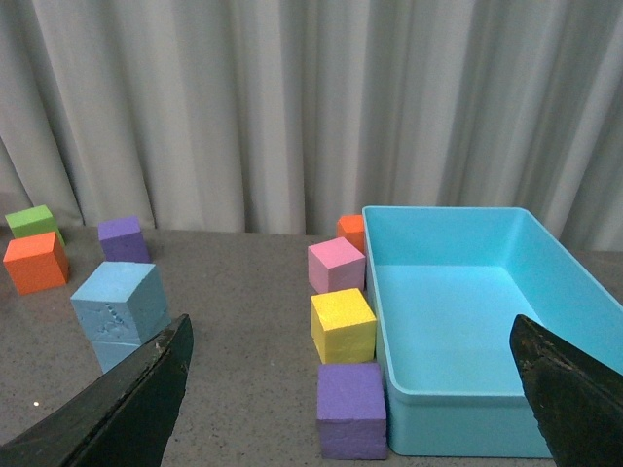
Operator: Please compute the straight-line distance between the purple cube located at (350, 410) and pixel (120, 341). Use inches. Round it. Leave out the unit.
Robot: 9
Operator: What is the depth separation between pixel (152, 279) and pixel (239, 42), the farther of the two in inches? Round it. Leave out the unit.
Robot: 7
